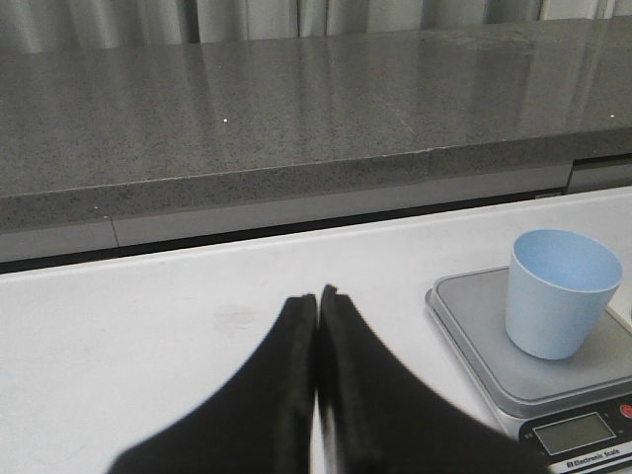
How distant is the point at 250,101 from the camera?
2.386 feet

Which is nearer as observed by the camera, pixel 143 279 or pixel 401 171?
pixel 143 279

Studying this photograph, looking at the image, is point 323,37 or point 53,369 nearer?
point 53,369

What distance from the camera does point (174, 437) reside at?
0.207ft

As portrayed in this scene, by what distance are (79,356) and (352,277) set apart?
0.899 feet

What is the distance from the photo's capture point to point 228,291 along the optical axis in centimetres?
51.3

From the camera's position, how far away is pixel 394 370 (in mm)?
83

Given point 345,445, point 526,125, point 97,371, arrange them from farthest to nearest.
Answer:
point 526,125
point 97,371
point 345,445

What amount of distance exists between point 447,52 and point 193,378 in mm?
787

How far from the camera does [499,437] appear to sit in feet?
0.21

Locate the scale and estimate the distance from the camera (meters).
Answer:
(474, 327), 0.416 meters

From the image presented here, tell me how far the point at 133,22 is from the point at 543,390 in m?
1.03

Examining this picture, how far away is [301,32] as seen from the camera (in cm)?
109.7

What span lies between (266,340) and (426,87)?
732 millimetres

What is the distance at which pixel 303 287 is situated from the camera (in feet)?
1.70

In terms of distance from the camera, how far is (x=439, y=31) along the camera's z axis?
3.654 feet

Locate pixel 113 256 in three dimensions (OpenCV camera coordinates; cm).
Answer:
(-23.9, 4.8, 57.1)

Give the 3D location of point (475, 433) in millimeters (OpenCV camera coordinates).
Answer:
(21, 29, 64)
